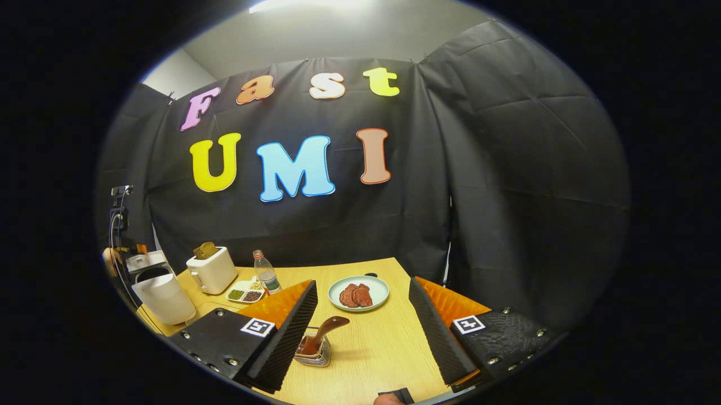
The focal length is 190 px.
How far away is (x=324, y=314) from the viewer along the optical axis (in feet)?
1.453

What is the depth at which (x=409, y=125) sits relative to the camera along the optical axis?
0.863 metres

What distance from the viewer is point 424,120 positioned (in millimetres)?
820

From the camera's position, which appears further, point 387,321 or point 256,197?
point 256,197

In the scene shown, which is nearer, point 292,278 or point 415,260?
point 292,278

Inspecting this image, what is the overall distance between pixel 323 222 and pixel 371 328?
0.587 metres

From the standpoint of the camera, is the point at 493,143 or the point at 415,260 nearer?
the point at 493,143

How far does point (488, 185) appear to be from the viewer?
1.860 ft

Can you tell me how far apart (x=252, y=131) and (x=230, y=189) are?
1.138 feet

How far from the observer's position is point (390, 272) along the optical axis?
2.190ft

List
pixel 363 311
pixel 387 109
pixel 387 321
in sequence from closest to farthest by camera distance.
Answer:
1. pixel 387 321
2. pixel 363 311
3. pixel 387 109

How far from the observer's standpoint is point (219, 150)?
26.93 inches

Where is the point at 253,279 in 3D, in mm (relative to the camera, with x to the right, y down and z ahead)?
(-457, 367, 614)

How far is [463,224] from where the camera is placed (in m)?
0.682

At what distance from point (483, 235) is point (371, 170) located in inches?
23.95

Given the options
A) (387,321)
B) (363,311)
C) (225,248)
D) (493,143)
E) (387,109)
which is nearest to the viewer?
(387,321)

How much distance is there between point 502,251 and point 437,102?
2.853 feet

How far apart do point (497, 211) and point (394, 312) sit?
1.758 feet

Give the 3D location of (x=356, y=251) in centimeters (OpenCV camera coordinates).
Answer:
(-1.9, 27.2, 89.4)

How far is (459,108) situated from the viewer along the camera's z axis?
24.89 inches

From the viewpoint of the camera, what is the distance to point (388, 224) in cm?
91.1

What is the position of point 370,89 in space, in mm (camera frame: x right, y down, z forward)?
(63, -748, 834)

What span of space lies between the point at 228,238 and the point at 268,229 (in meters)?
0.253
